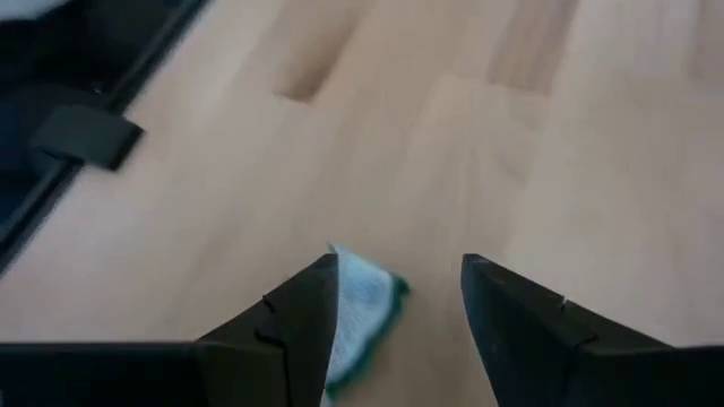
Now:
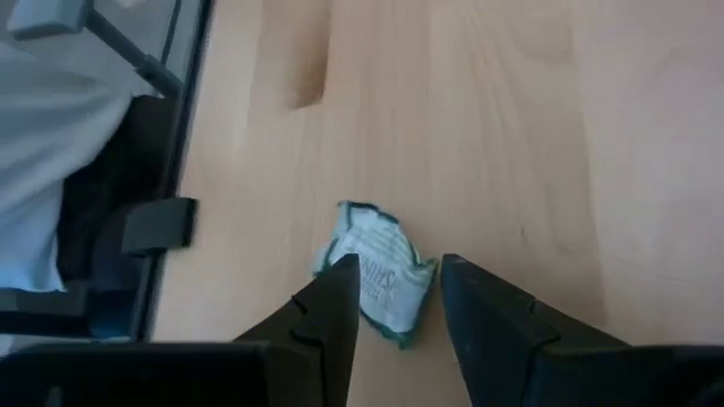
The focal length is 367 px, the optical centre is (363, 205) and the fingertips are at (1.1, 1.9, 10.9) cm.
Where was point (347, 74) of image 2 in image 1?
[343, 91]
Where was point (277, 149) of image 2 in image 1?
[248, 124]
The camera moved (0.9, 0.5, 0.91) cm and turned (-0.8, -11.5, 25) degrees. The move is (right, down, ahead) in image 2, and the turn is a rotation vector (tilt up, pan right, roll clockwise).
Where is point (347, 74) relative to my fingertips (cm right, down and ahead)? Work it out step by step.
Match in image 1: (343, 91)
Lens distortion: small
Corrected for the turn = (343, 91) rotated by (0.8, 11.5, -25) degrees = (367, 89)
Shift in x = 367 - 347 = 20 px
Pixels from centre = 367 - 363 = 4 px
Depth = (focal length * move right - pixels from centre * move ahead) / shift = (367 * 0.9 - 4 * 0.91) / 20 = (330.3 - 3.64) / 20 = 326.66 / 20 = 16.3 cm
Right of the camera = (x - centre x) * depth / focal length = (347 - 363) * 16.3 / 367 = -0.7 cm
Down from the camera = (y - centre y) * depth / focal length = (74 - 205) * 16.3 / 367 = -5.8 cm
Offset = (right, down, depth) - fingertips = (-0.7, -5.8, 16.3) - (1.1, 1.9, 10.9) = (-1.8, -7.7, 5.4) cm
Between the fingers? no
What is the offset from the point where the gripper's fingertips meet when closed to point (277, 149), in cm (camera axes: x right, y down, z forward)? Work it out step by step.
Match in image 1: (248, 124)
Lens distortion: small
Corrected for the turn = (248, 124) rotated by (0.8, 11.5, -25) degrees = (300, 161)
Shift in x = 300 - 277 = 23 px
Pixels from centre = 300 - 363 = -63 px
Depth = (focal length * move right - pixels from centre * move ahead) / shift = (367 * 0.9 - (-63) * 0.91) / 23 = (330.3 - (-57.33)) / 23 = 387.63 / 23 = 16.9 cm
Right of the camera = (x - centre x) * depth / focal length = (277 - 363) * 16.9 / 367 = -4.0 cm
Down from the camera = (y - centre y) * depth / focal length = (149 - 205) * 16.9 / 367 = -2.6 cm
Offset = (right, down, depth) - fingertips = (-4.0, -2.6, 16.9) - (1.1, 1.9, 10.9) = (-5.1, -4.5, 6.0) cm
Between the fingers? no
